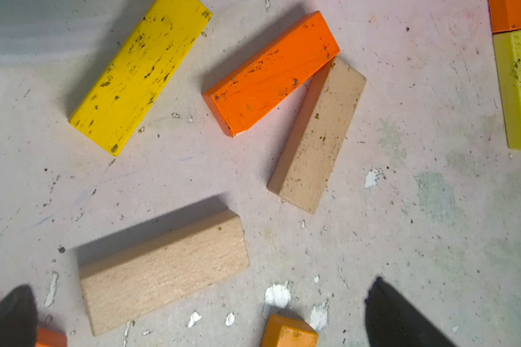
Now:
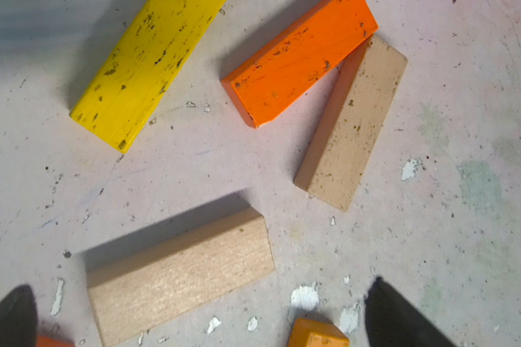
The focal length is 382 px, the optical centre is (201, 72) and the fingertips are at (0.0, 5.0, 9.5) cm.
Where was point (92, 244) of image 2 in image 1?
[84, 241]
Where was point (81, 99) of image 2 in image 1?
[79, 108]
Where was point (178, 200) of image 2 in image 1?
[163, 202]
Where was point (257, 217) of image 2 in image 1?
[235, 217]
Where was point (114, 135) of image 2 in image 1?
[107, 139]
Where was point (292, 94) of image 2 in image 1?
[265, 107]
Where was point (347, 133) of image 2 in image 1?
[314, 143]
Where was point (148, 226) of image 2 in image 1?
[135, 225]
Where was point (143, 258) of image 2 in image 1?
[131, 252]
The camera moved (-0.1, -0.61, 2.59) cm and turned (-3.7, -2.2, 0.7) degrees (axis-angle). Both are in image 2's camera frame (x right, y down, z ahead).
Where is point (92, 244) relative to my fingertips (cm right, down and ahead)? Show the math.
Same point in image 1: (84, 241)
Lens distortion: small
Without the rotation = (84, 241) rotated by (3.7, 2.2, -0.7) degrees = (104, 212)
Shift in y = 212 - 244 = -32 px
Pixels from centre = 212 - 72 = 140 px
Depth = (focal length × move down - pixels from centre × move ahead) / shift = (382 × (-0.61) - 140 × 2.59) / (-32) = (-233.02 - 362.6) / (-32) = -595.62 / (-32) = 18.6 cm
Right of the camera ≈ -5.3 cm
Down from the camera ≈ 7.8 cm
Offset = (right, down, depth) - fingertips = (-5.3, 7.8, 18.6) - (0.0, 5.0, 9.5) = (-5.3, 2.8, 9.1) cm
Between the fingers? no
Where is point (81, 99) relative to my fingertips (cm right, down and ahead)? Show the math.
Same point in image 1: (79, 108)
Lens distortion: small
Without the rotation = (79, 108) rotated by (3.7, 2.2, -0.7) degrees = (96, 84)
Shift in x = 96 - 81 = 15 px
Pixels from centre = 96 - 201 = -105 px
Depth = (focal length × move right - pixels from centre × move ahead) / shift = (382 × (-0.1) - (-105) × 2.59) / 15 = (-38.2 - (-271.95)) / 15 = 233.75 / 15 = 15.6 cm
Right of the camera = (x - centre x) × depth / focal length = (81 - 201) × 15.6 / 382 = -4.9 cm
Down from the camera = (y - centre y) × depth / focal length = (99 - 72) × 15.6 / 382 = 1.1 cm
Offset = (right, down, depth) - fingertips = (-4.9, 1.1, 15.6) - (0.0, 5.0, 9.5) = (-4.9, -3.9, 6.1) cm
Between the fingers? no
